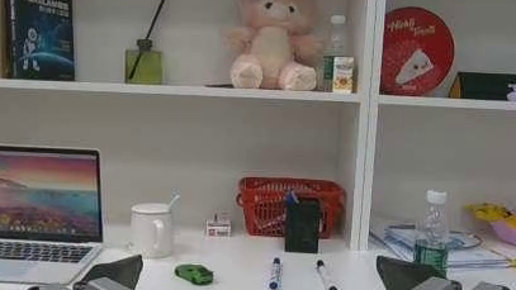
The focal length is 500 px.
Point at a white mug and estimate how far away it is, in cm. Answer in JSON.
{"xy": [151, 229], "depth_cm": 97.6}
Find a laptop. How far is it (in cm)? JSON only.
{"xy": [28, 199], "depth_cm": 100.9}
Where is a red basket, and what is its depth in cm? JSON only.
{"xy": [261, 208], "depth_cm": 116.0}
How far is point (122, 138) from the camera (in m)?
1.327
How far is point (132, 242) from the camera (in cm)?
100.1
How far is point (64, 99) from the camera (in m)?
1.241
